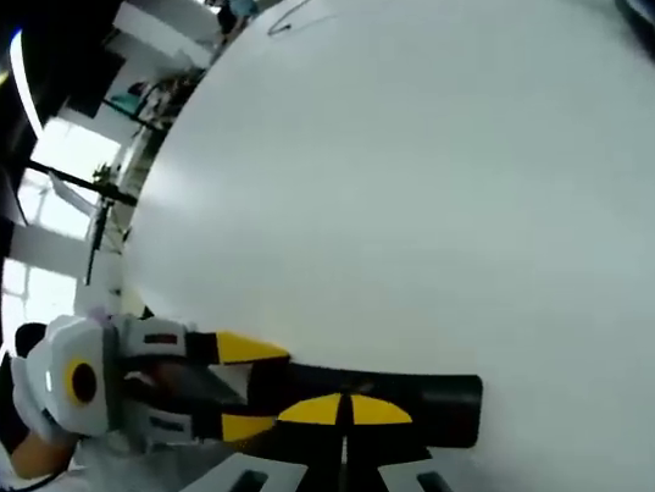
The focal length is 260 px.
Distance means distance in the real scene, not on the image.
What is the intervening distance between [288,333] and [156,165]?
0.717 m

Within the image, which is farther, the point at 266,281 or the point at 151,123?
the point at 151,123

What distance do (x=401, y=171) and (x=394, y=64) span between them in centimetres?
13.7

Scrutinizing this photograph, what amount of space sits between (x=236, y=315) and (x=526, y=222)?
230mm

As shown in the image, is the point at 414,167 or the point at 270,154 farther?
the point at 270,154

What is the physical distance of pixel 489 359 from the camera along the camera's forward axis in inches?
4.08

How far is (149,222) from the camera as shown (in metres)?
0.473

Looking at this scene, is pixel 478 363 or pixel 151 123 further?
pixel 151 123

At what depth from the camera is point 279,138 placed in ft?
0.839

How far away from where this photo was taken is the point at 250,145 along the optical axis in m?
0.288

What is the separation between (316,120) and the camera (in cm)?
23.2

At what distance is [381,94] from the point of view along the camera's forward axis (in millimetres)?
197

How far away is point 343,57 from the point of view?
0.252m

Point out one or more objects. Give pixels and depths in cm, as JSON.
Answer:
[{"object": "remote control", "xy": [448, 410], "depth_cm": 9.4}, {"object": "white table", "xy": [437, 176], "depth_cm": 14.9}]

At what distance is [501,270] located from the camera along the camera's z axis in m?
0.114

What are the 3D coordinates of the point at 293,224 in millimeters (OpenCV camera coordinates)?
(-27, -18, 205)

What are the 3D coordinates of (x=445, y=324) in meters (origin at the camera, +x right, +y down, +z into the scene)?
(0.063, 0.041, 0.122)

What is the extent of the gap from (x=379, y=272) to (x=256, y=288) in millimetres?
108
